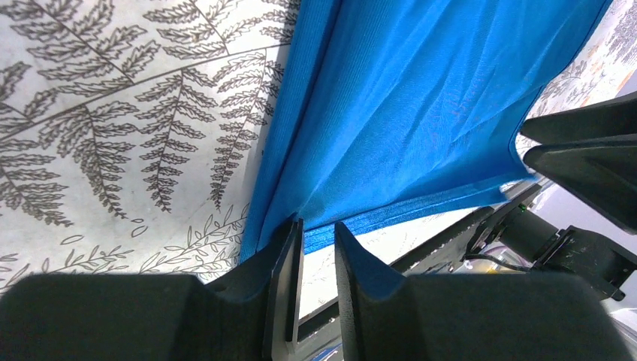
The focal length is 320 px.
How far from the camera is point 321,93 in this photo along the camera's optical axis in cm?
11.2

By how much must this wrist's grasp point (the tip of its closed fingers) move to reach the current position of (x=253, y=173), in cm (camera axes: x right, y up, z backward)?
(-2.2, 2.3, 3.2)

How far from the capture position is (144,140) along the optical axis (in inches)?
3.34

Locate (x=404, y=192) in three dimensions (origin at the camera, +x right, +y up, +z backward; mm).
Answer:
(54, -5, -206)

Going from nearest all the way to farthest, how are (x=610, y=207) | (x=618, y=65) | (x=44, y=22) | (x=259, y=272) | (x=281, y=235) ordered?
(x=44, y=22) → (x=259, y=272) → (x=281, y=235) → (x=610, y=207) → (x=618, y=65)

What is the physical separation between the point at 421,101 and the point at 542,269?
0.395m

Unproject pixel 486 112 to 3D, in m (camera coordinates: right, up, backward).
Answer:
(0.111, 0.048, -0.215)

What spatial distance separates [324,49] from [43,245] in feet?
0.322

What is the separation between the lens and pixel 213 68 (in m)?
0.086

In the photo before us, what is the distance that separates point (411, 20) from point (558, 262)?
42.9 centimetres

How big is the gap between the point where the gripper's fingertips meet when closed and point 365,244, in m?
0.084

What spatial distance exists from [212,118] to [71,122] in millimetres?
33

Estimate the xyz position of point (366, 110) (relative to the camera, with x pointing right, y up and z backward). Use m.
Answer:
(0.019, 0.030, -0.134)

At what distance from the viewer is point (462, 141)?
216 millimetres

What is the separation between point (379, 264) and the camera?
92 mm

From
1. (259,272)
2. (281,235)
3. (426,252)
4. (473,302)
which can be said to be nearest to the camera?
(473,302)

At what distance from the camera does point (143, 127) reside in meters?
0.083

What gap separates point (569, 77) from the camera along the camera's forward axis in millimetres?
303

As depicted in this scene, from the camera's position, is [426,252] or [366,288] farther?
[426,252]

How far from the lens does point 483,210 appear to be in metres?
0.405

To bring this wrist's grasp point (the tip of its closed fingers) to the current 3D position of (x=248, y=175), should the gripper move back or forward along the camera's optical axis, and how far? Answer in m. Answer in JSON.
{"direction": "back", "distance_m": 0.033}

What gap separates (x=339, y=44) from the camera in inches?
4.13

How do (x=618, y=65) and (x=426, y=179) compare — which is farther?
(x=618, y=65)

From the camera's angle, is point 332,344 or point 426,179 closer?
point 426,179

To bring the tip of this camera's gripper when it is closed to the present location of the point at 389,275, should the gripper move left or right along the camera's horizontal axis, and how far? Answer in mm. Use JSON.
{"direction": "right", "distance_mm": 20}

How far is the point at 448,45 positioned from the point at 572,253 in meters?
0.398
